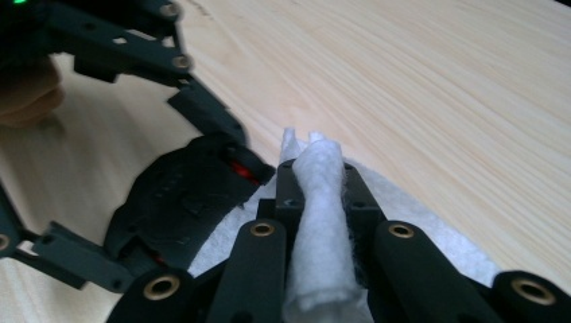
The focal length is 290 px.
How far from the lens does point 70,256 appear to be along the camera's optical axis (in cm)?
9.7

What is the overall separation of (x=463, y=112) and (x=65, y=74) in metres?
0.281

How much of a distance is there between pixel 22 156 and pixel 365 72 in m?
0.228

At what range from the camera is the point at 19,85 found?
0.122 metres

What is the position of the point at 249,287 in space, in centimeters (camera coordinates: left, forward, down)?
(0.6, 5.2, 2.2)

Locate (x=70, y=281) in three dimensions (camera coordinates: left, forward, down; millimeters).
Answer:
(74, 100, 42)

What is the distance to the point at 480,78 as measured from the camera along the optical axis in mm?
233

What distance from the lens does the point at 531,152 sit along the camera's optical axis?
0.191 m

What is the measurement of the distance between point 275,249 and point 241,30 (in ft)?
0.752

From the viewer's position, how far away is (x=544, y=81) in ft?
0.779

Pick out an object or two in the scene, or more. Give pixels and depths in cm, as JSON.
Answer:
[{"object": "folded white wipe", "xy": [321, 222], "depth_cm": 7.4}]

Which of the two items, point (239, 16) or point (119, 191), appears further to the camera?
point (239, 16)

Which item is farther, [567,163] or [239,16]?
[239,16]

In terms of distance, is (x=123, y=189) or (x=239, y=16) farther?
(x=239, y=16)

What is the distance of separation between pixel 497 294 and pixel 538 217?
0.496 ft

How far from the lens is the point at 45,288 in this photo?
0.124 meters

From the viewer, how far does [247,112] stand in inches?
7.59

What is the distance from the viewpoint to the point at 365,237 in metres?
0.074
